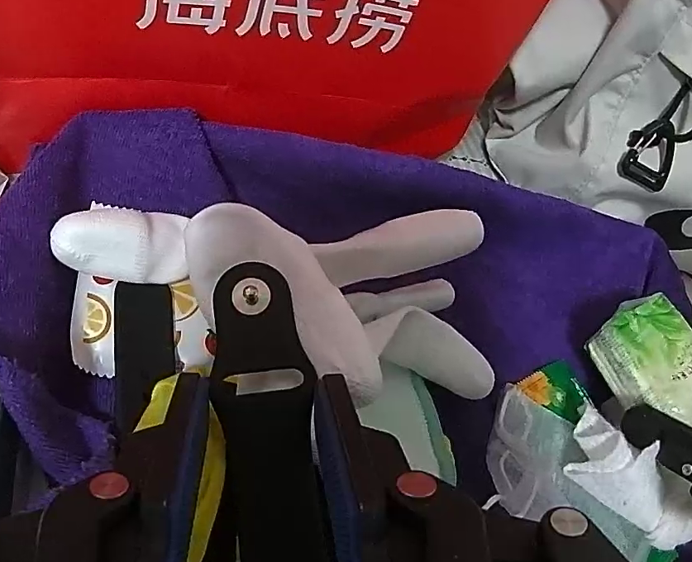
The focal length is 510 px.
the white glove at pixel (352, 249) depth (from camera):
16.0 centimeters.
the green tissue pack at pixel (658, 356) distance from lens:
19.6 centimeters.
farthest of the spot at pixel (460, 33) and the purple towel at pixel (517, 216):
The purple towel at pixel (517, 216).
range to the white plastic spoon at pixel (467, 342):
White plastic spoon not found.
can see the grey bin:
False.
